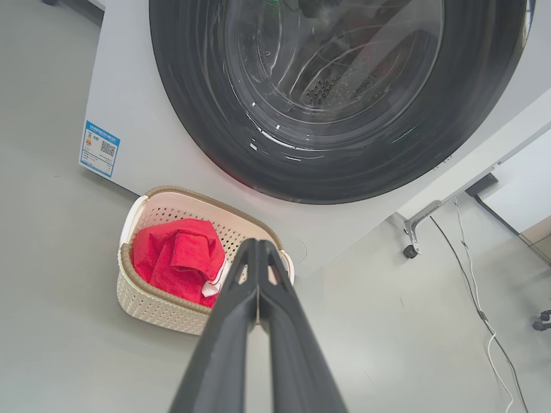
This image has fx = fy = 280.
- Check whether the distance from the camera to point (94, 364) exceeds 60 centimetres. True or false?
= False
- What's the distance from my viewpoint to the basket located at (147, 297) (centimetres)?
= 35.5
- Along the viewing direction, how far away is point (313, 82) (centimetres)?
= 44.8
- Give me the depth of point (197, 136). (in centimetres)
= 44.4
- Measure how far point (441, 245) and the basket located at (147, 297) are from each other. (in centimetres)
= 165.6
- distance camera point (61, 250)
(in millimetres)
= 443
